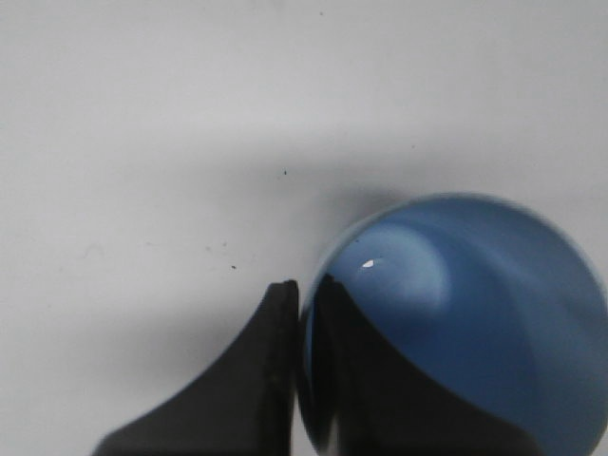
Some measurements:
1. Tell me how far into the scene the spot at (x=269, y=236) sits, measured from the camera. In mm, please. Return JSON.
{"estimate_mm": 188}
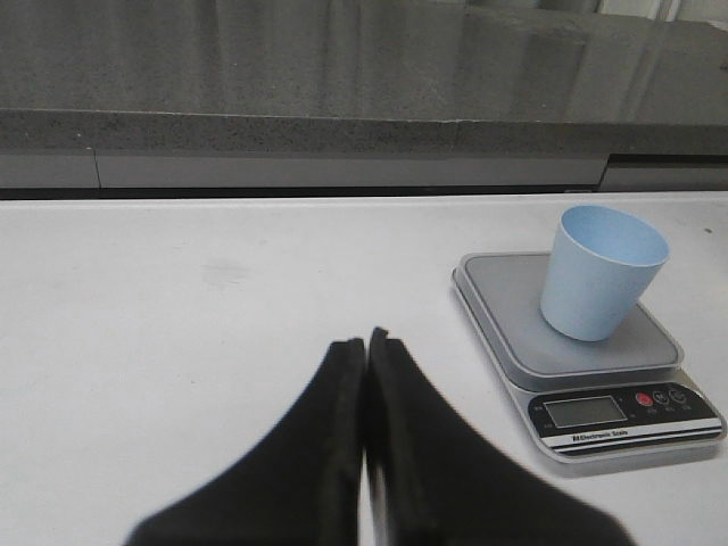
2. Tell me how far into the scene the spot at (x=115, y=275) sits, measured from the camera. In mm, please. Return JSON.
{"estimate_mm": 487}
